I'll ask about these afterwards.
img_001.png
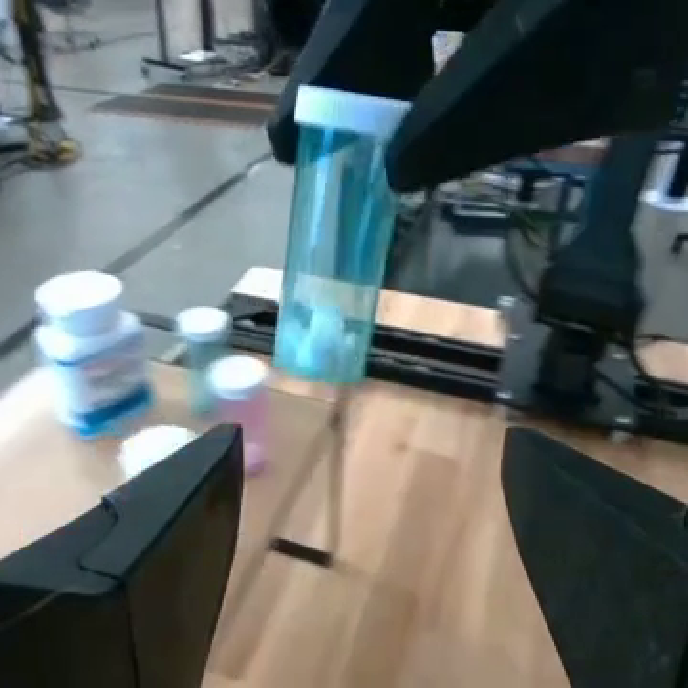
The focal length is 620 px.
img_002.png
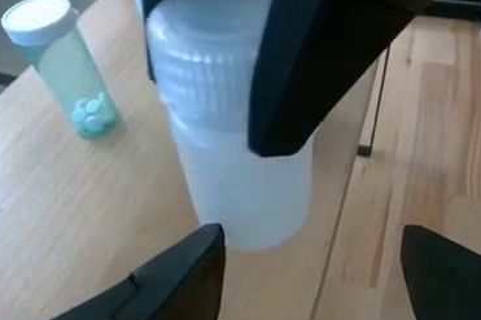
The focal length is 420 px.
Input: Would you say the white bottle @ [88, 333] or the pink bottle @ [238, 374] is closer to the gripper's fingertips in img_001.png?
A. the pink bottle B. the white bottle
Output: A.
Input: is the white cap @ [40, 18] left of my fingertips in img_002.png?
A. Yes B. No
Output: A.
